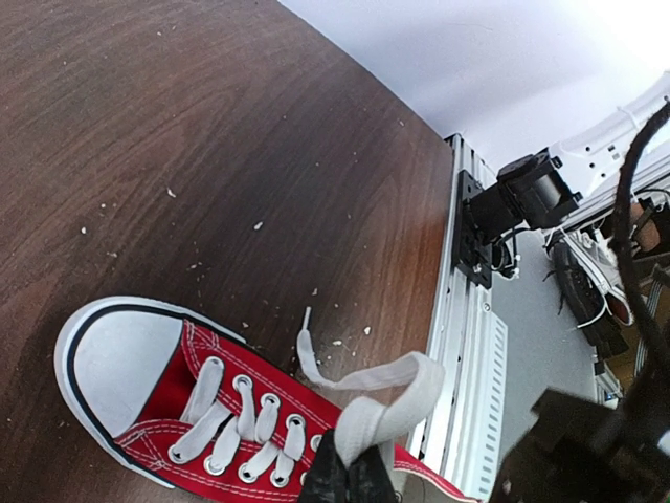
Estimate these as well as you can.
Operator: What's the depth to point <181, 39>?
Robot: It's about 28.2 centimeters away.
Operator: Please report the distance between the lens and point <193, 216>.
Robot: I'd estimate 22.4 centimeters.
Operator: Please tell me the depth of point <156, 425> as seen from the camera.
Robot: Maybe 12.4 centimeters.
